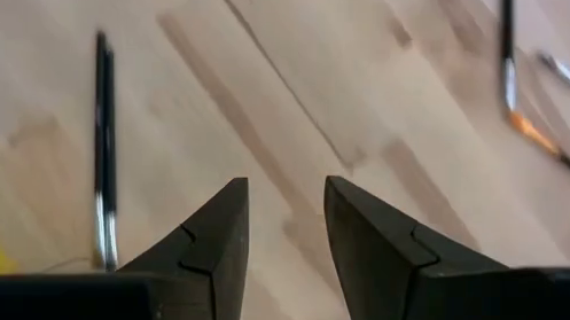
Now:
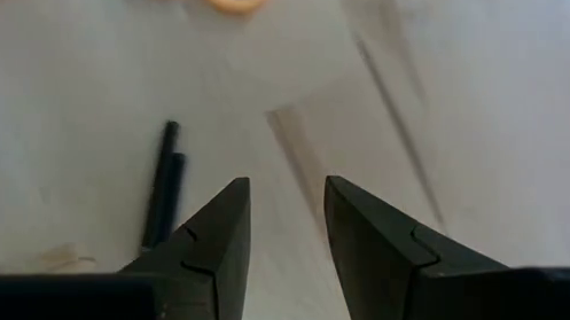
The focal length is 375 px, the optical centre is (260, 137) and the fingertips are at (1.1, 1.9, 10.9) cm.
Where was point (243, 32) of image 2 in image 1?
out of view
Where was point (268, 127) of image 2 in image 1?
[160, 27]
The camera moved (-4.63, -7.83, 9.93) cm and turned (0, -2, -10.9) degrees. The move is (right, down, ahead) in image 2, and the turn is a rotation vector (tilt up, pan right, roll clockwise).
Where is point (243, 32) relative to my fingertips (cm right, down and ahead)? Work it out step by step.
In image 1: out of view, so can't triangulate
Depth by eye ~ 14.3 cm
Right of the camera = (x - centre x) * depth / focal length = (243 - 260) * 14.3 / 375 = -0.6 cm
Down from the camera = (y - centre y) * depth / focal length = (32 - 137) * 14.3 / 375 = -4.0 cm
Offset = (right, down, depth) - fingertips = (-0.6, -4.0, 14.3) - (1.1, 1.9, 10.9) = (-1.7, -5.9, 3.4) cm
Between the fingers? no
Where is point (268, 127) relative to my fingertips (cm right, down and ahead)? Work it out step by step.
In image 1: (160, 27)
Lens distortion: small
Corrected for the turn = (160, 27) rotated by (0, 2, 10.9) degrees = (196, 12)
Parallax in y = 12 - 127 = -115 px
Pixels from centre = 12 - 137 = -125 px
Depth = (focal length * move down - pixels from centre * move ahead) / parallax = (375 * (-7.83) - (-125) * 9.93) / (-115) = (-2936.25 - (-1241.25)) / (-115) = -1695 / (-115) = 14.7 cm
Right of the camera = (x - centre x) * depth / focal length = (268 - 260) * 14.7 / 375 = 0.3 cm
Down from the camera = (y - centre y) * depth / focal length = (127 - 137) * 14.7 / 375 = -0.4 cm
Offset = (right, down, depth) - fingertips = (0.3, -0.4, 14.7) - (1.1, 1.9, 10.9) = (-0.8, -2.3, 3.8) cm
Between the fingers? no
